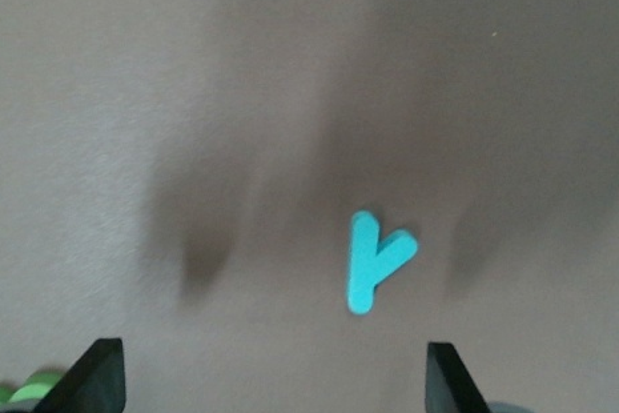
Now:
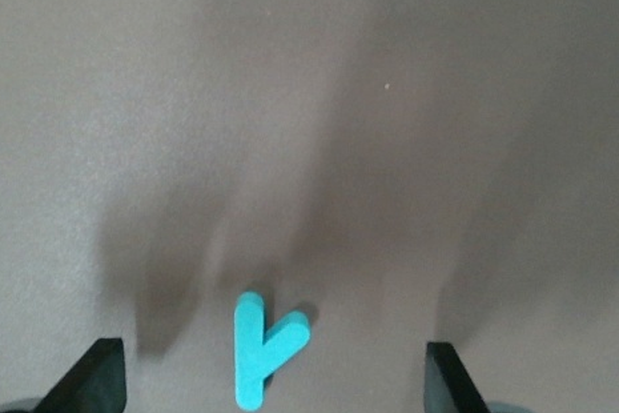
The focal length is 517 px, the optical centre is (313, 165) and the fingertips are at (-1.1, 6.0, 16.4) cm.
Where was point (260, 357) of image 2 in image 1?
[372, 266]
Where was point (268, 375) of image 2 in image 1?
[379, 281]
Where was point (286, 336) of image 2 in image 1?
[397, 248]
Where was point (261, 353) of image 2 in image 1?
[374, 263]
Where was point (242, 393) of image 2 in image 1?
[355, 297]
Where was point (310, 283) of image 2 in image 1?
[408, 206]
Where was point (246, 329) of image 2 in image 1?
[363, 241]
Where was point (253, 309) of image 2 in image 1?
[370, 224]
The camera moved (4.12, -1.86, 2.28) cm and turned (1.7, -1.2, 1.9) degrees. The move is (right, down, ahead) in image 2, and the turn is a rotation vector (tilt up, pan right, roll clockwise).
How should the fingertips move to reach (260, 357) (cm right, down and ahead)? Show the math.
Same point in image 1: (372, 266)
Lens distortion: small
Without the rotation = (372, 266) rotated by (-1.7, 1.2, -1.9) degrees = (387, 280)
Disparity in x = 387 - 260 = 127 px
Pixels from centre = 387 - 313 = 74 px
Depth = (focal length · move right - pixels from centre · move ahead) / disparity = (517 · 4.12 - 74 · 2.28) / 127 = (2130.04 - 168.72) / 127 = 1961.32 / 127 = 15.4 cm
Right of the camera = (x - centre x) · depth / focal length = (260 - 313) · 15.4 / 517 = -1.6 cm
Down from the camera = (y - centre y) · depth / focal length = (357 - 165) · 15.4 / 517 = 5.7 cm
Offset = (right, down, depth) - fingertips = (-1.6, 5.7, 15.4) - (-1.1, 6.0, 16.4) = (-0.5, -0.3, -1.0) cm
Between the fingers? yes
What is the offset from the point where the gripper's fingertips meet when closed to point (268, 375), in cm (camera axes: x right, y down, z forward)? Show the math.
Same point in image 1: (379, 281)
Lens distortion: small
Without the rotation = (379, 281) rotated by (-1.7, 1.2, -1.9) degrees = (395, 295)
Disparity in x = 395 - 268 = 127 px
Pixels from centre = 395 - 313 = 82 px
Depth = (focal length · move right - pixels from centre · move ahead) / disparity = (517 · 4.12 - 82 · 2.28) / 127 = (2130.04 - 186.96) / 127 = 1943.08 / 127 = 15.3 cm
Right of the camera = (x - centre x) · depth / focal length = (268 - 313) · 15.3 / 517 = -1.3 cm
Down from the camera = (y - centre y) · depth / focal length = (375 - 165) · 15.3 / 517 = 6.2 cm
Offset = (right, down, depth) - fingertips = (-1.3, 6.2, 15.3) - (-1.1, 6.0, 16.4) = (-0.2, 0.2, -1.1) cm
Between the fingers? yes
